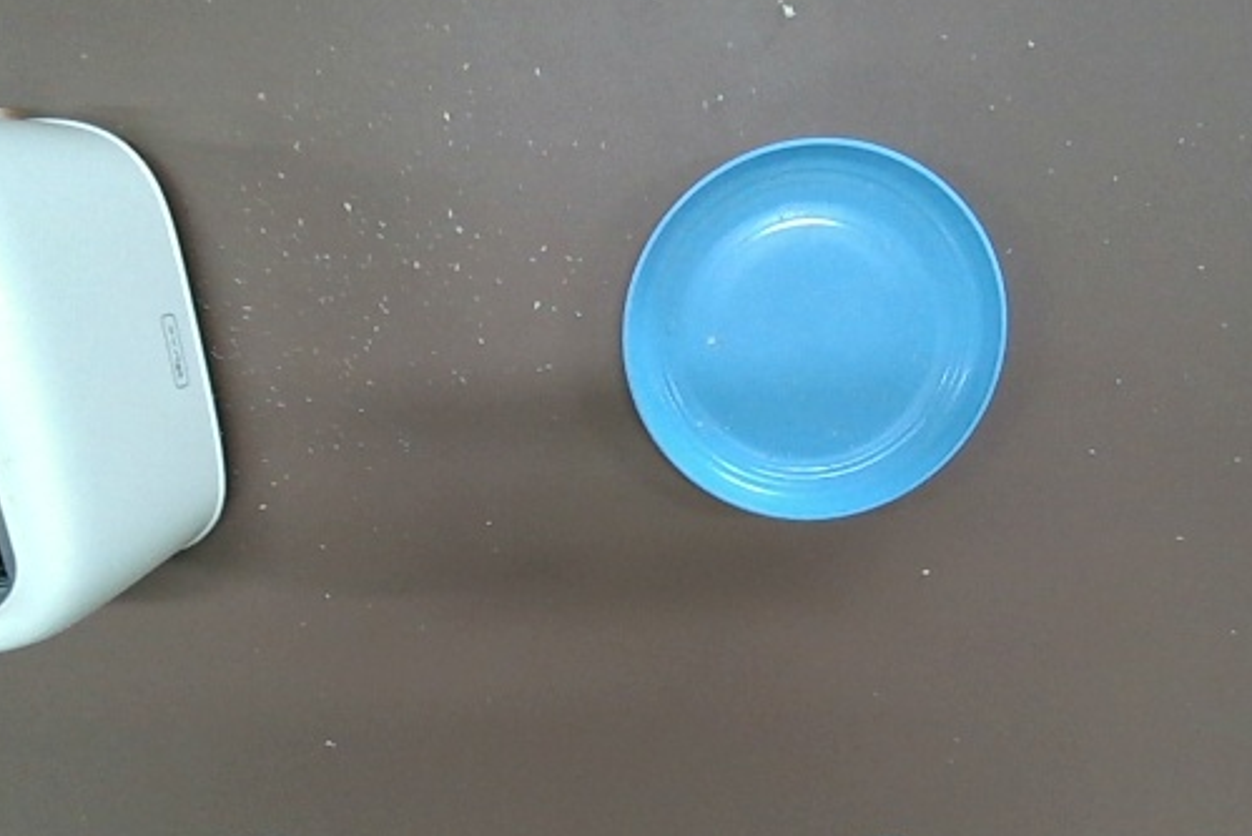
Find the distance between the blue plate located at x=814, y=327 and the camera. [cm]
Answer: 51.8
Find the distance between the white toaster located at x=71, y=360 and the camera. [cm]
Answer: 40.5
Exceeds 10 cm in width: the blue plate located at x=814, y=327?
Answer: yes
